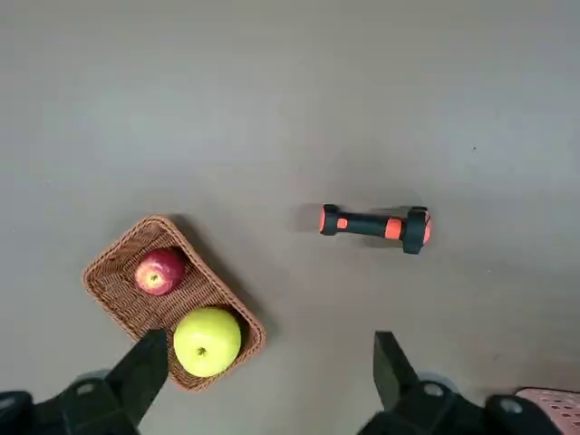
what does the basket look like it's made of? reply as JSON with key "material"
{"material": "brown wicker"}
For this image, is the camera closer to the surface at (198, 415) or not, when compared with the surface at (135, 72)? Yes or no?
No
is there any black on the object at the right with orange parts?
Yes, most of it is black.
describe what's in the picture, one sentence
A basket holding a red apple and a green apple sits on a plain grey surface, with a black and orange handheld object to its right, dark gripper fingers at the bottom edge and part of a pink item in the lower right corner.
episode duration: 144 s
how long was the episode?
The episode lasted 144 s.
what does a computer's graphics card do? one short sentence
It renders images and sends them to the display.
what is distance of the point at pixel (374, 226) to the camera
55.2 centimetres
